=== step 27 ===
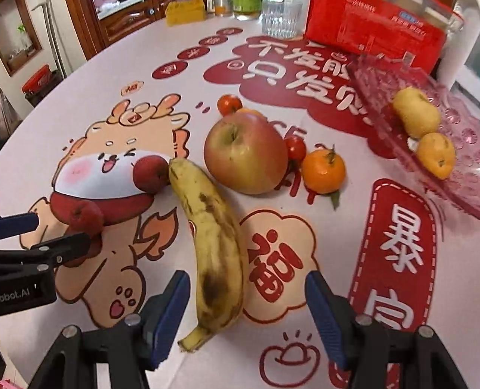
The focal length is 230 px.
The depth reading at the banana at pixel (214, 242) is 141 mm.
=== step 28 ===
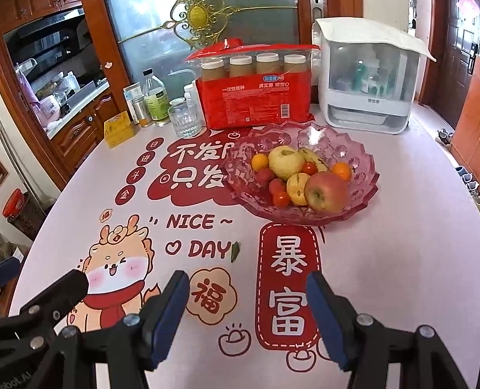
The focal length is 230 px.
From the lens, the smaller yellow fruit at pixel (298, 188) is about 363 mm away.
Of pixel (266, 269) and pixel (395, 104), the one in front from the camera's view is pixel (266, 269).
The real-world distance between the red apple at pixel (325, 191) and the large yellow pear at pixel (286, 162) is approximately 111 mm.
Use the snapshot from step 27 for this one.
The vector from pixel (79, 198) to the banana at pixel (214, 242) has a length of 168 mm.
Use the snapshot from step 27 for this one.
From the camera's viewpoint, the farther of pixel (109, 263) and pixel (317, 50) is pixel (317, 50).
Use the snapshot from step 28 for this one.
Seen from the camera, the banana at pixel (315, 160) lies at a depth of 409 mm.
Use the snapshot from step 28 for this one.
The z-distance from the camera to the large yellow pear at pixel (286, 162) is 396 mm.
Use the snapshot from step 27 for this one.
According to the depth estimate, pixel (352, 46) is 343 mm from the camera.
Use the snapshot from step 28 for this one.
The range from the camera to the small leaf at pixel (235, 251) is 350 mm.
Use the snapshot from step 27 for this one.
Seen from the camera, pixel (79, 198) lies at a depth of 200 mm.
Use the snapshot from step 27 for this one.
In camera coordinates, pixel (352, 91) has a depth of 288 mm.
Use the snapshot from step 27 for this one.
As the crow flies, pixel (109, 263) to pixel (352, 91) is 372 mm.
